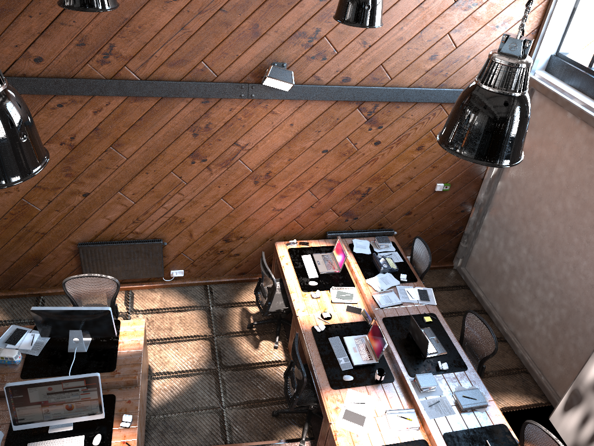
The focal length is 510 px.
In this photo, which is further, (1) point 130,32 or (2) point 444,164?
(2) point 444,164

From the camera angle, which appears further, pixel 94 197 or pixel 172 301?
pixel 172 301

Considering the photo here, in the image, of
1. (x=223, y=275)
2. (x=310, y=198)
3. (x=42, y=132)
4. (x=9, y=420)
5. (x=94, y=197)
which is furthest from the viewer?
(x=223, y=275)

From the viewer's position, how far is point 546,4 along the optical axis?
19.3ft

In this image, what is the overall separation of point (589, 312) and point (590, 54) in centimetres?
320

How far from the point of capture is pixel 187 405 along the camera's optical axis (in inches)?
220

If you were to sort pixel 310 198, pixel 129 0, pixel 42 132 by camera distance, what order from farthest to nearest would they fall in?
pixel 310 198
pixel 42 132
pixel 129 0

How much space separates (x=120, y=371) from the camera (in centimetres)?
497

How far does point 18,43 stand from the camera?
491 centimetres

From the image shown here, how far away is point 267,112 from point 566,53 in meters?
3.70

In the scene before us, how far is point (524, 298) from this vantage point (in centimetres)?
663

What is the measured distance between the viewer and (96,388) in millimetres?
4302

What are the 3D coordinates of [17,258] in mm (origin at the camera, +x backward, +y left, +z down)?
(-6296, 3425, 430)

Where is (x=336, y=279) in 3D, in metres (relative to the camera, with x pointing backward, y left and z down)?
(-6.42, -0.50, 0.70)

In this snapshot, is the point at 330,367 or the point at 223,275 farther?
the point at 223,275

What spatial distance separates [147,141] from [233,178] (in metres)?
1.11

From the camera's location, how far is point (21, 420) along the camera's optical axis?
4246mm

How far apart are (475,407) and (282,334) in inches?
98.2

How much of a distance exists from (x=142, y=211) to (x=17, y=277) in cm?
184

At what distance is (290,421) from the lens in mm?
5574

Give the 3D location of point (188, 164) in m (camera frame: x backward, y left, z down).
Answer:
(-6.06, 1.28, -0.69)

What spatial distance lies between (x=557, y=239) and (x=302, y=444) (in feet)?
12.2

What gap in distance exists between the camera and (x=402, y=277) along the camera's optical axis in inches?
258
